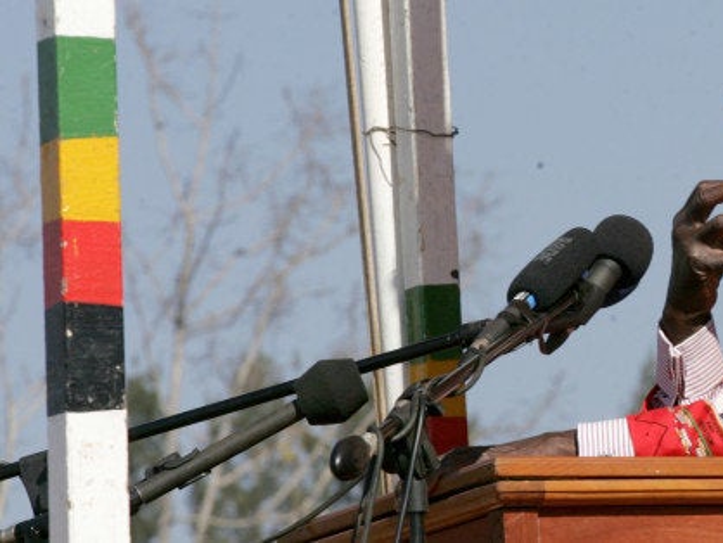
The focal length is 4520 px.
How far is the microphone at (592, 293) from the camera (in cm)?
683.2
